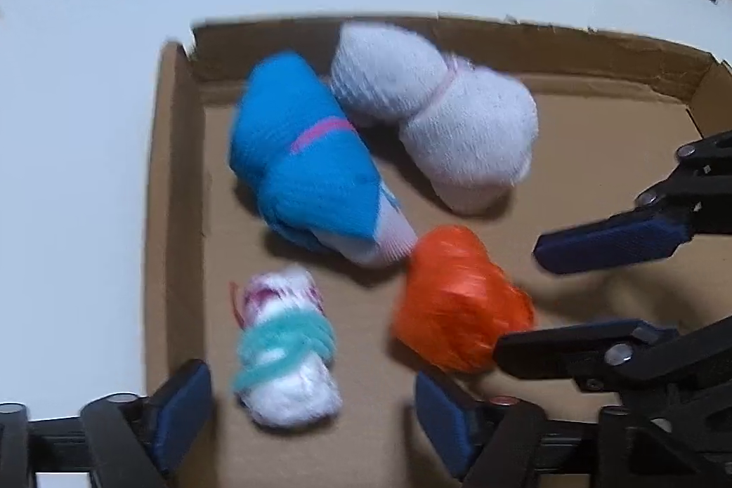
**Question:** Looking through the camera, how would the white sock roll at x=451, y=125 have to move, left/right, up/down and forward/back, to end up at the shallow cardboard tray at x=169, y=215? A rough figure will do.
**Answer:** 96 mm to the left, 33 mm down and 13 mm back

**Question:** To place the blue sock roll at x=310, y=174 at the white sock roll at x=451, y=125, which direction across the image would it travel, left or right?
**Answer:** right

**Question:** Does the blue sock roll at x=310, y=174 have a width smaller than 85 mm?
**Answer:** yes

